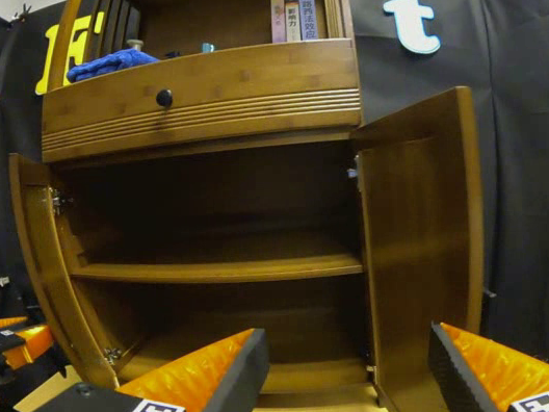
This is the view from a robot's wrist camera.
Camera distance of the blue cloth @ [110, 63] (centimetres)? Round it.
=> 50
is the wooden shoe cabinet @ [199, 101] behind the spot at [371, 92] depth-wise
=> no
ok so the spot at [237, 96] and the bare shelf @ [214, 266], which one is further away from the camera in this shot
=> bare shelf @ [214, 266]
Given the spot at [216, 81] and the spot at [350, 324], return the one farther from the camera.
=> spot at [350, 324]
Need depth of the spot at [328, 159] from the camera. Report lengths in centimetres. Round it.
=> 86
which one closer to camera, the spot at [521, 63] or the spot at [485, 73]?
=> spot at [521, 63]
